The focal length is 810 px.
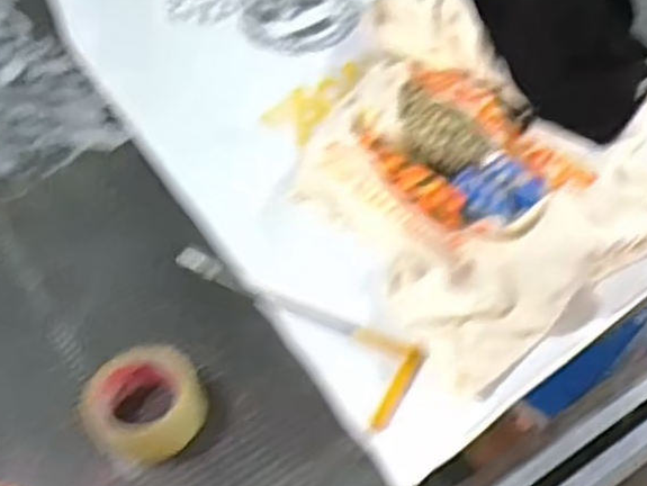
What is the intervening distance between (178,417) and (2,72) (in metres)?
0.596

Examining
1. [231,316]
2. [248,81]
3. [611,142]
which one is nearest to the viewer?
[231,316]

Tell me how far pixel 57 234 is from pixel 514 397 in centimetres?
53.4

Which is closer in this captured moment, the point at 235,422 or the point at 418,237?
the point at 235,422

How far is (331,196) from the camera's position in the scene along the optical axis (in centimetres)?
92.4

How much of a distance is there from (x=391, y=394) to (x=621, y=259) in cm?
29.6

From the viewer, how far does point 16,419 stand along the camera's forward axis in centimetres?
81.9

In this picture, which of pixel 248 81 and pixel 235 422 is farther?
pixel 248 81

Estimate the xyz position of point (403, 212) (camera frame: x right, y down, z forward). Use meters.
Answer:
(0.088, -0.033, 0.883)

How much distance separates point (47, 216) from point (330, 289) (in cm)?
33.2

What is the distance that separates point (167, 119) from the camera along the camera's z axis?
107.0 cm

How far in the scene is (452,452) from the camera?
743 millimetres

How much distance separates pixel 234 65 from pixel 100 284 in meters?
0.373

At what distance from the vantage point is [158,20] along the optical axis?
117.9 centimetres

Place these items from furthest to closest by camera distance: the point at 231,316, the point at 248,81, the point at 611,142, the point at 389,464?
the point at 248,81
the point at 611,142
the point at 231,316
the point at 389,464

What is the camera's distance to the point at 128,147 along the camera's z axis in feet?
3.441

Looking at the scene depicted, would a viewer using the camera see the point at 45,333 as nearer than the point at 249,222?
Yes

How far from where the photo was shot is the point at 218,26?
1.183 meters

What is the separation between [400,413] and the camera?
2.570 feet

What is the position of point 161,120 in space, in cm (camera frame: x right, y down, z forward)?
(-19.9, -15.0, 106.9)

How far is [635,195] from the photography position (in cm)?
87.8

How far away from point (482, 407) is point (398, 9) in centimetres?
59.2

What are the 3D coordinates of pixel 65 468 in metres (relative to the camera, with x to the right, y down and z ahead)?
(-0.240, 0.214, 0.781)
